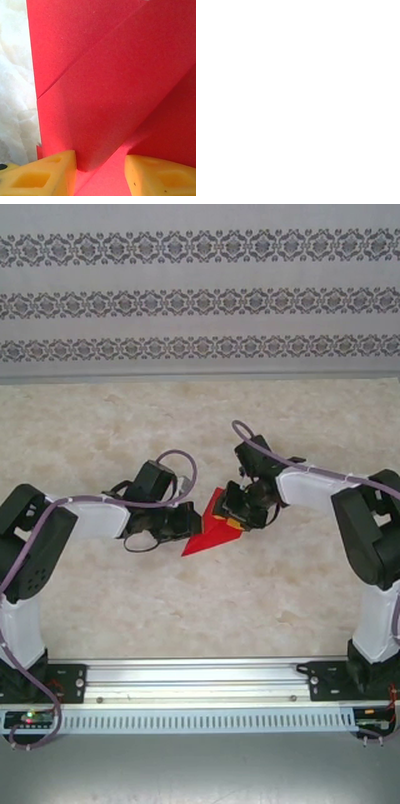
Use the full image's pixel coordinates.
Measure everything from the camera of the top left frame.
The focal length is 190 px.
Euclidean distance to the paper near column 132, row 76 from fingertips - 4.8 centimetres
